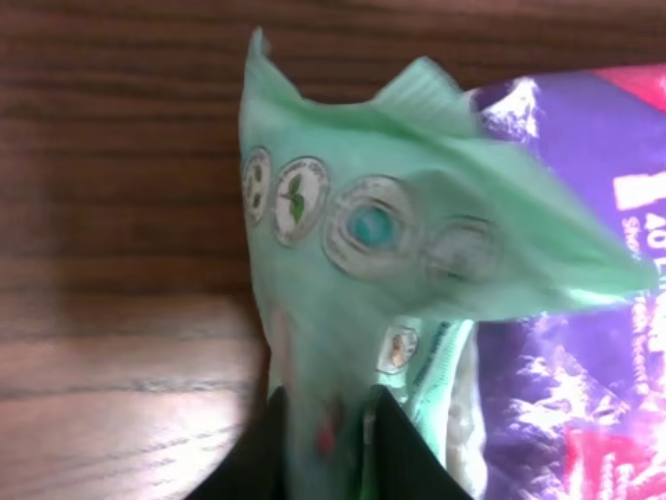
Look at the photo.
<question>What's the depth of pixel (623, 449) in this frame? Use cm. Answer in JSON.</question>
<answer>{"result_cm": 9.5}</answer>
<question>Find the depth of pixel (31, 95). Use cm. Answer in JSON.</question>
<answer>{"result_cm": 10.2}</answer>
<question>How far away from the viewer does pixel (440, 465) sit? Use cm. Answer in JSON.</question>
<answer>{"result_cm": 6.1}</answer>
